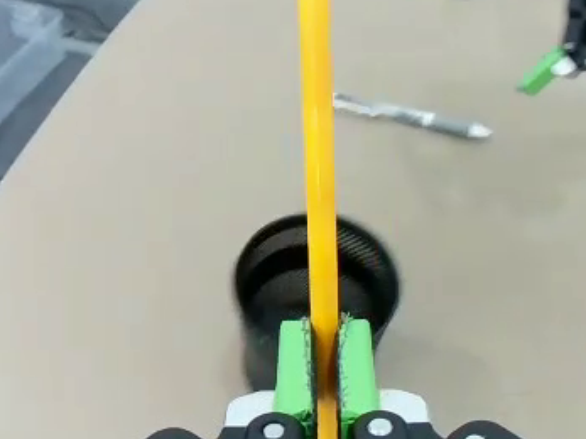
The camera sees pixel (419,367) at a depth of 37 cm.
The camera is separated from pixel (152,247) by 42 cm.
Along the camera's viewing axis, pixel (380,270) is 31 cm out.
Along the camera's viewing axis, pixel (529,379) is 36 cm out.
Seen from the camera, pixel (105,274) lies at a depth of 40 cm.
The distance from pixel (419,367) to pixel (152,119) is 29 cm.
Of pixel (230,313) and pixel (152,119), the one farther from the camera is pixel (152,119).
